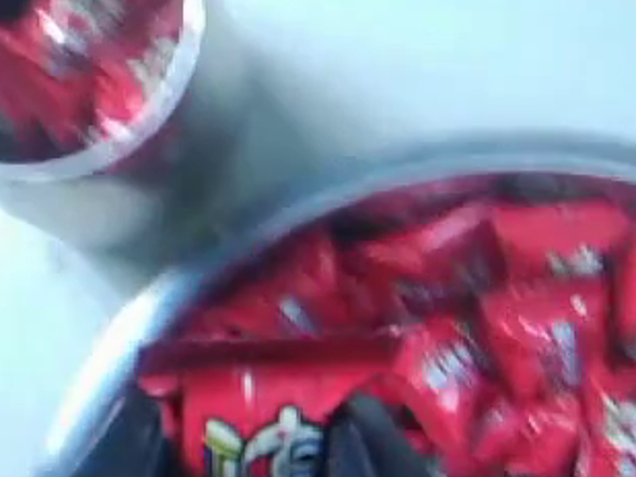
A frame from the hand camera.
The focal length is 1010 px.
- How far away does point <433, 447> sit from the point where this was shot? Round it. Say it as you would aloud.
- Twenty-three centimetres.
- Compute the depth of point <283, 426> in camera coordinates. Round it. Say it as you would aloud.
- Eleven centimetres.
- i need the depth for point <305, 221>
Round it. Say it as you would aloud.
- Twenty-three centimetres.
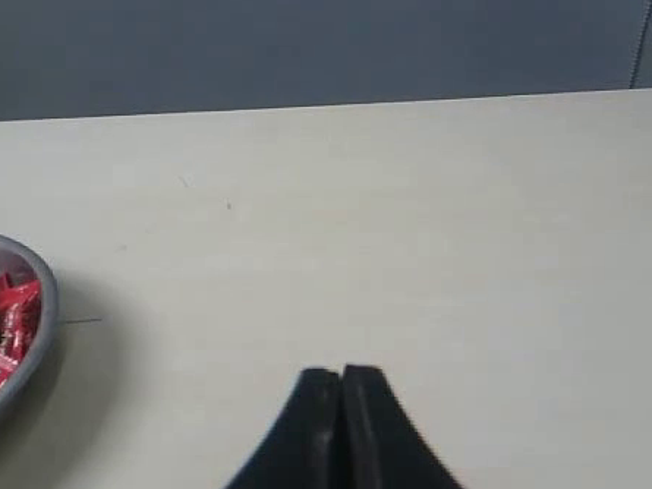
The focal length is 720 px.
- How far away does point <339, 110> sit from the point where this was shot? Round it. Say it as you would aloud.
- Sixty-seven centimetres.
- Compute the depth of point <197, 309> in camera coordinates. Round it. Say it as you would aloud.
- Forty-three centimetres.
- i need the depth for point <144, 366>
Round it. Say it as you would aloud.
- Thirty-nine centimetres.
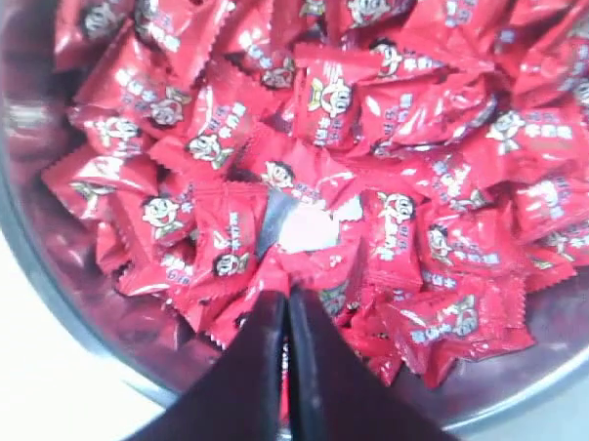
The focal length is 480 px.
- How far away does point <13, 143> sit from the point where this was shot? Round it. Say it as you would aloud.
- Fifteen centimetres.
- Compute the depth of point <79, 303> in camera coordinates. Round it. Say it as you would aloud.
- Seventeen centimetres.
- i need the depth for point <412, 3>
Round it. Say it as you would aloud.
- Fourteen centimetres.
